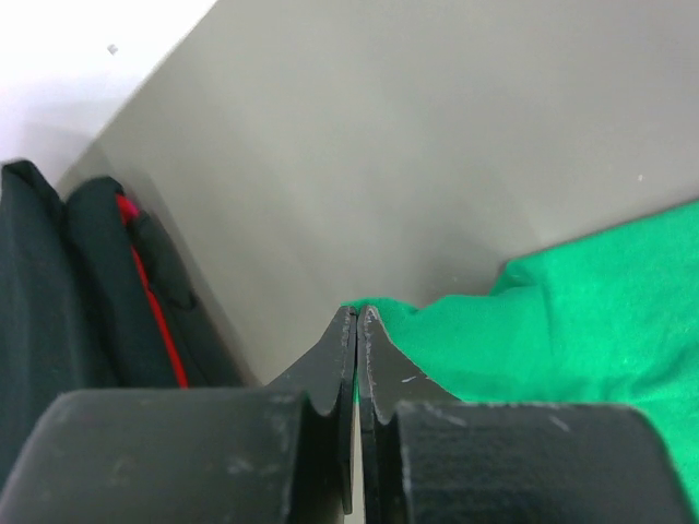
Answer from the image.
**Question:** Between the spot at (268, 395) and the spot at (655, 424), which is at greater depth? Tell me briefly.
**Answer:** The spot at (655, 424), by depth.

**Question:** Does the camera see the spot at (168, 197) at a greater distance than the spot at (381, 33)? Yes or no?
**Answer:** Yes.

**Question:** Is the spot at (178, 318) less than 0.5 metres from the camera? Yes or no?
**Answer:** Yes.

**Question:** Depth of the spot at (381, 224) from the viewer? I need it in m. Tell me briefly.
**Answer:** Looks like 0.274 metres.

**Question:** Measure the straight-line distance from the spot at (655, 424) to the spot at (168, 197). I need it in m. Tell me briefly.
**Answer:** 0.354 metres

